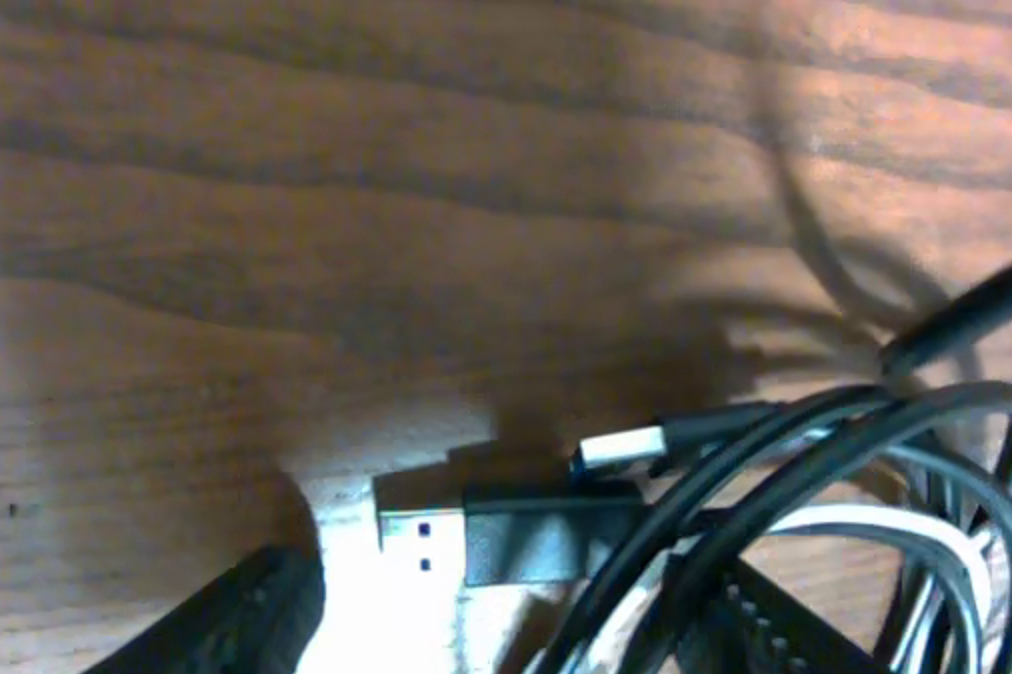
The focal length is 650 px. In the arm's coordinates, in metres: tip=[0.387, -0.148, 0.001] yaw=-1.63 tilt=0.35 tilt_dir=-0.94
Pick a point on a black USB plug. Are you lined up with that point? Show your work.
Black USB plug: at (421, 537)
Spot straight below the gripper: (488, 582)
Error right in the picture ~ -0.008 m
Error up in the picture ~ 0.005 m
Picture right, in the arm's axes = (cos(yaw), sin(yaw)) = (cos(-1.63), sin(-1.63)) = (-0.059, -0.998)
Picture up, in the arm's axes = (-sin(yaw), cos(yaw)) = (0.998, -0.059)
Move = error right * picture right + error up * picture up = -0.008 * (-0.059, -0.998) + 0.005 * (0.998, -0.059) = (0.005, 0.008) m
Target = tip + move = (0.387, -0.148) + (0.005, 0.008) = (0.392, -0.140) m
Distance to move = sqrt(0.005**2 + 0.008**2) = 0.009 m
Lined up (within 0.02 m)? 0.009 < 0.02, so yes
